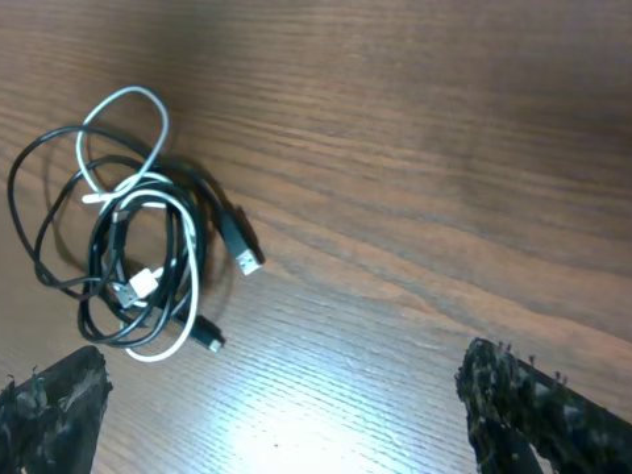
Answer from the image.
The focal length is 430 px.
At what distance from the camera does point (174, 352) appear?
27.1 cm
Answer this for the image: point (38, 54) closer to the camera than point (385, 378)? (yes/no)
no
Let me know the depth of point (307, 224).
26.2 cm
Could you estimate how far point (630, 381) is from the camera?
21.0 cm
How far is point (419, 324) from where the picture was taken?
23.8 cm
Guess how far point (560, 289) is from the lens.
22.1 cm
